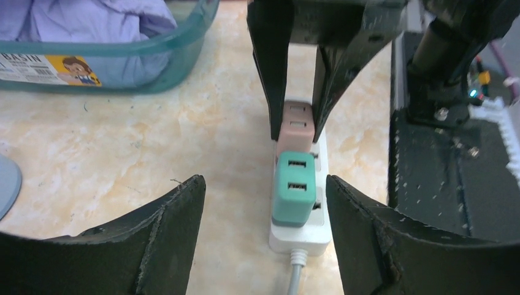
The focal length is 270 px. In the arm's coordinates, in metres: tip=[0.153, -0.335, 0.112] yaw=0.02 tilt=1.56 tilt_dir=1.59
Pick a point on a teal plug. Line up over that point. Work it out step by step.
Teal plug: at (295, 174)
Spot straight below the gripper: (267, 232)
Gap right in the image ~ 0.020 m
Gap up in the image ~ 0.020 m
Image right, in the arm's axes = (cos(yaw), sin(yaw)) = (cos(0.02), sin(0.02)) = (1.000, 0.020)
Image up, in the arm's axes = (-sin(yaw), cos(yaw)) = (-0.020, 1.000)
Move = gap right * image right + gap up * image up = 0.020 * (1.000, 0.020) + 0.020 * (-0.020, 1.000) = (0.020, 0.020) m
New position = tip + move = (0.153, -0.335) + (0.020, 0.020) = (0.173, -0.315) m
Length of the move = sqrt(0.020**2 + 0.020**2) = 0.028 m
Lined up before the move (within 0.02 m)? 0.028 >= 0.02, so no
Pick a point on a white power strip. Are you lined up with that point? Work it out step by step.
White power strip: at (309, 238)
Spot straight below the gripper: (267, 232)
Gap right in the image ~ 0.032 m
Gap up in the image ~ -0.006 m
Image right, in the arm's axes = (cos(yaw), sin(yaw)) = (cos(0.02), sin(0.02)) = (1.000, 0.020)
Image up, in the arm's axes = (-sin(yaw), cos(yaw)) = (-0.020, 1.000)
Move = gap right * image right + gap up * image up = 0.032 * (1.000, 0.020) + (-0.006) * (-0.020, 1.000) = (0.032, -0.005) m
New position = tip + move = (0.153, -0.335) + (0.032, -0.005) = (0.185, -0.340) m
Length of the move = sqrt(0.032**2 + (-0.005)**2) = 0.032 m
Lined up (within 0.02 m)? 0.032 >= 0.02, so no
